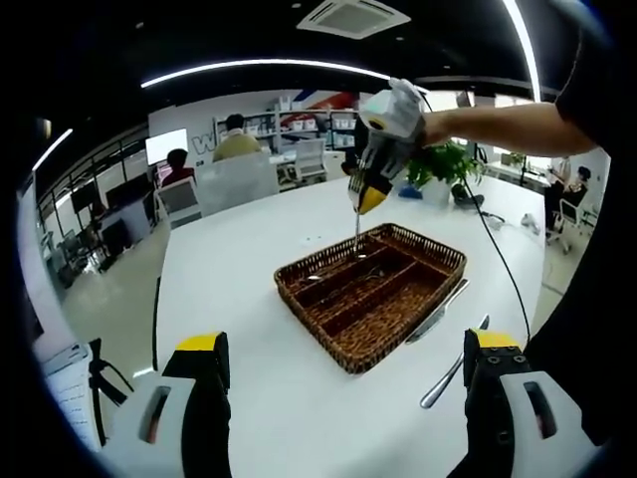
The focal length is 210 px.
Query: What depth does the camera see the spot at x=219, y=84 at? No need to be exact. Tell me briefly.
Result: Around 121in.
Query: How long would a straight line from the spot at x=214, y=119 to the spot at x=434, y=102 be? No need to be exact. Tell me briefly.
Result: Around 219in, point to point.
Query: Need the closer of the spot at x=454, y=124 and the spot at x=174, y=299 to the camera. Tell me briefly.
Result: The spot at x=454, y=124 sits closer.
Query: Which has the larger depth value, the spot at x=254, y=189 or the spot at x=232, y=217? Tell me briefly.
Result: My answer is the spot at x=254, y=189.
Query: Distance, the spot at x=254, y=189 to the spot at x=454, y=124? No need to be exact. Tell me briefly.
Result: About 42in, straight-line.
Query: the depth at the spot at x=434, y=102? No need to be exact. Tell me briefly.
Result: Looks like 169in.
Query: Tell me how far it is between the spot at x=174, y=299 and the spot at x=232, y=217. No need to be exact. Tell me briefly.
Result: approx 21in
